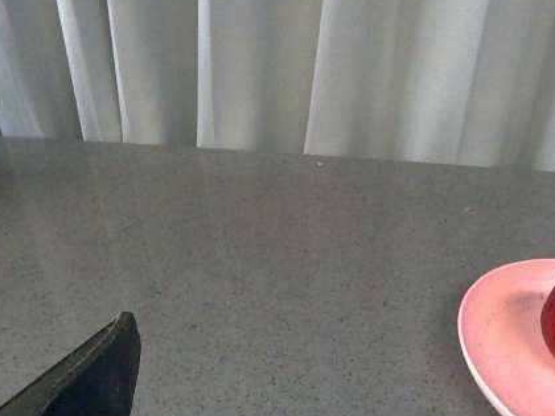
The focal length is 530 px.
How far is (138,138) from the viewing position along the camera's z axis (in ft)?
2.533

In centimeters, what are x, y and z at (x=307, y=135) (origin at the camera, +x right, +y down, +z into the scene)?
(4.2, -10.0, 73.2)

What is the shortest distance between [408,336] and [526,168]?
0.411 m

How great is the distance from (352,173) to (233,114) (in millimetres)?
179

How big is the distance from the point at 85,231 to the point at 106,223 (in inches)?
0.97

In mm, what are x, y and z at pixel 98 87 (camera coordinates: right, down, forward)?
(-244, -164, 734)

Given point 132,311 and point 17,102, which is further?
point 17,102

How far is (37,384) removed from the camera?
0.258ft

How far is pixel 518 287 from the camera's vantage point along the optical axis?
467 millimetres

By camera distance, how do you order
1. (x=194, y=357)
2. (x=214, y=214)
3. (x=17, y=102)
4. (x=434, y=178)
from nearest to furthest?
(x=194, y=357)
(x=214, y=214)
(x=434, y=178)
(x=17, y=102)

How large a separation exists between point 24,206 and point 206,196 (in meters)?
0.215

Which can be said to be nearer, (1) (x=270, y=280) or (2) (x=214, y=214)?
(1) (x=270, y=280)

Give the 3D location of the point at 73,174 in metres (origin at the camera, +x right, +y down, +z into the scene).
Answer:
(-0.271, -0.044, 0.712)

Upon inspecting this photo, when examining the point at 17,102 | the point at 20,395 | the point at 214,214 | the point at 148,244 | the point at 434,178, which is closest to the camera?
the point at 20,395

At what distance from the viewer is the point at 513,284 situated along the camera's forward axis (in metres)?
0.467

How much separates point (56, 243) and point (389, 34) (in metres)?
0.456

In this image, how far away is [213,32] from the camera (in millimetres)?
648

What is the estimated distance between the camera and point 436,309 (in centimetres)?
45.6

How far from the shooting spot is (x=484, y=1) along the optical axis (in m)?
0.596

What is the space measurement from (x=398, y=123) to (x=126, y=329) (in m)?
0.666

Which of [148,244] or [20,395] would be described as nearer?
[20,395]

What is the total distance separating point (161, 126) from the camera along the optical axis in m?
0.765

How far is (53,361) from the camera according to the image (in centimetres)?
41.6
